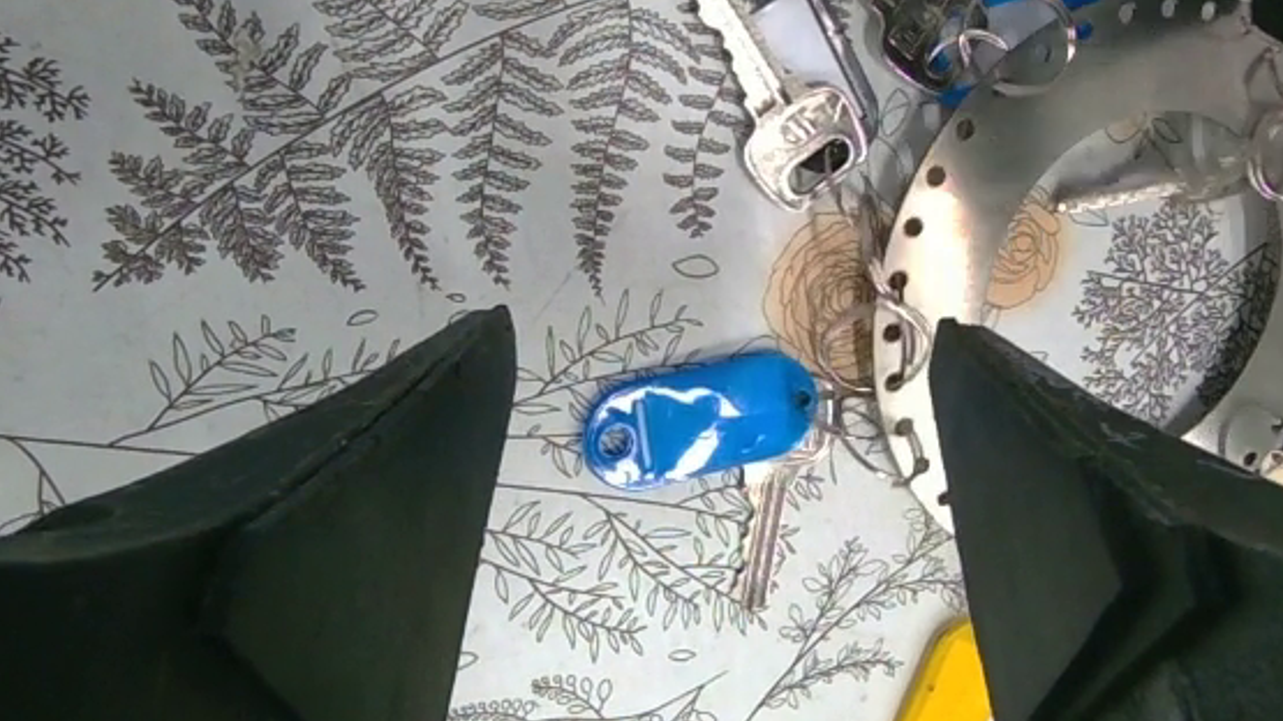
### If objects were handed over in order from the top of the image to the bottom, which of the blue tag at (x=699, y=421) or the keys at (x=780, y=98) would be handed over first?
The keys

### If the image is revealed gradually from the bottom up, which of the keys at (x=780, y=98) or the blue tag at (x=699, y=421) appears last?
The keys

